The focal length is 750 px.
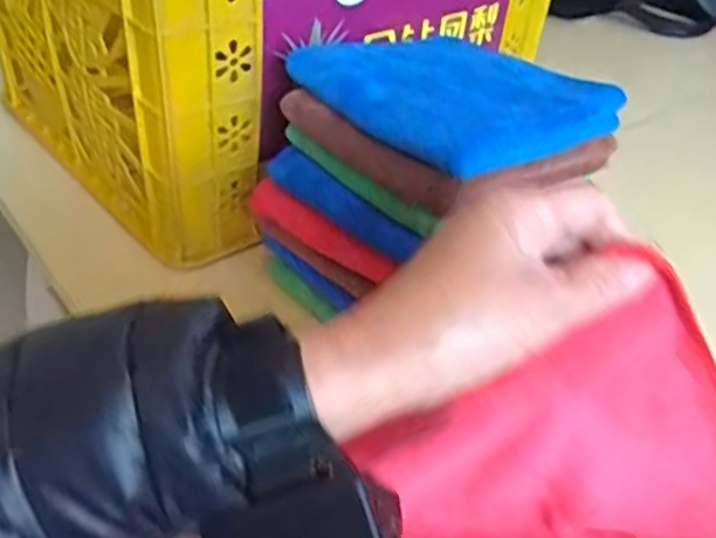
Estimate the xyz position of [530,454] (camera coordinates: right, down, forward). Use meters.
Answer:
(0.080, 0.086, 0.347)

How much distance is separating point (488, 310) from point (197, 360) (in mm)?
104

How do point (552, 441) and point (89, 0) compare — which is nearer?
point (552, 441)

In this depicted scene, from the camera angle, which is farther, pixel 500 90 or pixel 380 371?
pixel 500 90

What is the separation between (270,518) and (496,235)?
12.9cm

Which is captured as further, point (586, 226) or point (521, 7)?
point (521, 7)

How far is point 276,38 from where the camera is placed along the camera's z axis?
0.569 m

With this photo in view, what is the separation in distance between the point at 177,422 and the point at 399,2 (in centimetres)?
49.1

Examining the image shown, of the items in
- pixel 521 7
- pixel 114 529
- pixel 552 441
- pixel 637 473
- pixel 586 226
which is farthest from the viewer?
pixel 521 7

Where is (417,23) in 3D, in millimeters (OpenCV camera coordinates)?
(52, -218, 666)

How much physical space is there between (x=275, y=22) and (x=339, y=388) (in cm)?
37.6

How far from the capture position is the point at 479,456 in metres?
0.351

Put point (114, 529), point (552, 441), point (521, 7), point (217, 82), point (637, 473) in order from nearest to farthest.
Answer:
1. point (114, 529)
2. point (552, 441)
3. point (637, 473)
4. point (217, 82)
5. point (521, 7)

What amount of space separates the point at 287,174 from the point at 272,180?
0.039 ft

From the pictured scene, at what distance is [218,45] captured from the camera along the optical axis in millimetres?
535

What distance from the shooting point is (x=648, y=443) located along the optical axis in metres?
0.363

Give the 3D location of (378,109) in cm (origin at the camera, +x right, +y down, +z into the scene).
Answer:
(1.3, -10.0, 46.8)

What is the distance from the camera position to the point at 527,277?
266mm

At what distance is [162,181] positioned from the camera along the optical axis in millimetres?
607

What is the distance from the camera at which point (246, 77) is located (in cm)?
57.5

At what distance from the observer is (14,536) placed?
26.0 cm

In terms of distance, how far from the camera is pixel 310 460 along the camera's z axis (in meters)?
0.265

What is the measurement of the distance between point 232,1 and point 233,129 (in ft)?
0.322
